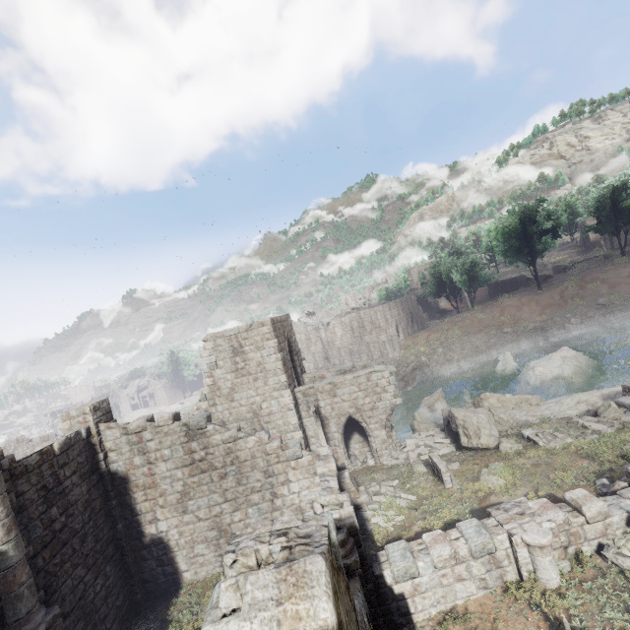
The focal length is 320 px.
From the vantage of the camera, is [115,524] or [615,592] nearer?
[615,592]

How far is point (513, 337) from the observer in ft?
129

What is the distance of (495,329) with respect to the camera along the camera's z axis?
42.6 meters

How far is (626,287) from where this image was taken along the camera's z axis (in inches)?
1455

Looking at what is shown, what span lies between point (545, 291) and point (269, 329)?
138 feet

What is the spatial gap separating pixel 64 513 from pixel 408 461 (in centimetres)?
1532

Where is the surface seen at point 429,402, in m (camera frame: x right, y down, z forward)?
(10.18, 7.74, 27.97)

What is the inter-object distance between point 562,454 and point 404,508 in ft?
23.0

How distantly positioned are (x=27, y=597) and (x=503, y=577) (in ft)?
42.9

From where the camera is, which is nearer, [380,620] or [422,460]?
[380,620]

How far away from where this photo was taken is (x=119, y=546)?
1288 centimetres

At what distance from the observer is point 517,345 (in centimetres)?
3712

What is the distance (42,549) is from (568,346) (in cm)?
3885

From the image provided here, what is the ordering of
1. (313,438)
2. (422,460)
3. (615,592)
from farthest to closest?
(313,438), (422,460), (615,592)

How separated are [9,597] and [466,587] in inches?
483

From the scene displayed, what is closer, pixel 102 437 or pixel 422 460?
pixel 102 437

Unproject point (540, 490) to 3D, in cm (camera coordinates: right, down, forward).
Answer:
(839, 653, 1170)

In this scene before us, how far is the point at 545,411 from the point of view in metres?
17.5

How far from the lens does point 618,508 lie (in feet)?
29.9

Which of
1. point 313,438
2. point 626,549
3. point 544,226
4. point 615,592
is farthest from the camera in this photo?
point 544,226

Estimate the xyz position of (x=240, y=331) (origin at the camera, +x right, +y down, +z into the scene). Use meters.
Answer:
(-4.28, 0.93, 18.12)

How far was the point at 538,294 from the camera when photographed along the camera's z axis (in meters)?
42.7

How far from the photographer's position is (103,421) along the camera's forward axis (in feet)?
44.5
